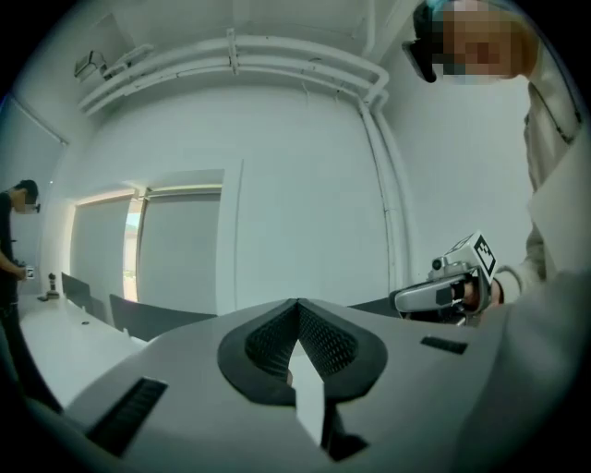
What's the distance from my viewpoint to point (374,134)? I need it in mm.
1064
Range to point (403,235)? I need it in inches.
37.1
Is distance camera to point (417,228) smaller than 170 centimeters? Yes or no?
Yes
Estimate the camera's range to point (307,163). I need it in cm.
90.4
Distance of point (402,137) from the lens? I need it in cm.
101.9
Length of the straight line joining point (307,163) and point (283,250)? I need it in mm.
613
